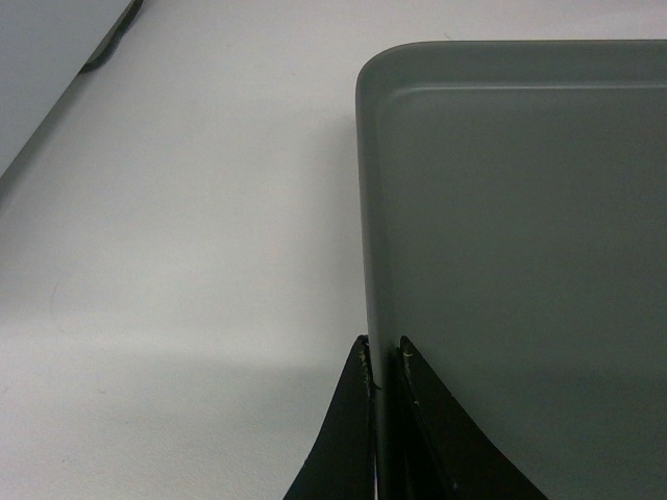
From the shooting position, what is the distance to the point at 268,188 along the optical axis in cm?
19.2

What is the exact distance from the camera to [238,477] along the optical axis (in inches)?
4.78

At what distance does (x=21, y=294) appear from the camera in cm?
16.4

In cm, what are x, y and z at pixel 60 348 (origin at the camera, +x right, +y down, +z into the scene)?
(-9.9, 3.2, 14.8)

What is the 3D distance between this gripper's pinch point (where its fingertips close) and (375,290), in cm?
1.8

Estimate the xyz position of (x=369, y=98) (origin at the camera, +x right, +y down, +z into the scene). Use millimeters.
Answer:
(12, -62, 162)

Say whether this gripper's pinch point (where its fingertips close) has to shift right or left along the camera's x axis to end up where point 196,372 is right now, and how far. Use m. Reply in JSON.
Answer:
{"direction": "left", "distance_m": 0.056}

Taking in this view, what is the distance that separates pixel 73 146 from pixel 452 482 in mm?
240

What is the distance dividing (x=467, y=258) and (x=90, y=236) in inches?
6.11

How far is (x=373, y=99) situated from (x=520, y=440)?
0.13 meters

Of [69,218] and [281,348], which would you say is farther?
[69,218]

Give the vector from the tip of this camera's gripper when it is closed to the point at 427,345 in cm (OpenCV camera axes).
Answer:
(1.4, -0.1, 0.6)

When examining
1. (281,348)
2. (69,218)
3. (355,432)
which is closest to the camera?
(355,432)

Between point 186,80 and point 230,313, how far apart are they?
0.17 meters

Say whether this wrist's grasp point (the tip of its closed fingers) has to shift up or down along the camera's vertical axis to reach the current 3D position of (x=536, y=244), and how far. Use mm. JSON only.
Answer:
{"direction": "up", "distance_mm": 27}

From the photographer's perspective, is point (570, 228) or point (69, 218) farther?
point (69, 218)

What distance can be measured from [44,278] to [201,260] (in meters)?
0.06

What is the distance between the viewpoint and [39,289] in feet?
0.54

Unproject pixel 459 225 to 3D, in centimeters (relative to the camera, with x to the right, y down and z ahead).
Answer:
(3.7, -1.0, 13.0)

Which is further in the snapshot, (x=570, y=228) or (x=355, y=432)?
(x=570, y=228)

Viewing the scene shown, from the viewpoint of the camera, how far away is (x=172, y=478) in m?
0.12

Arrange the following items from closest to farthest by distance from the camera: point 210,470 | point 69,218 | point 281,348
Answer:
point 210,470 → point 281,348 → point 69,218

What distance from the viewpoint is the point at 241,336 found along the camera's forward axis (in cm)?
14.7

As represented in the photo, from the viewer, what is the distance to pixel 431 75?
17.1 centimetres

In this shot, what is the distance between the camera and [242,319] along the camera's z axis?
0.15 metres

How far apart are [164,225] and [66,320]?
0.05 meters

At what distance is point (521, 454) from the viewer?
0.308 feet
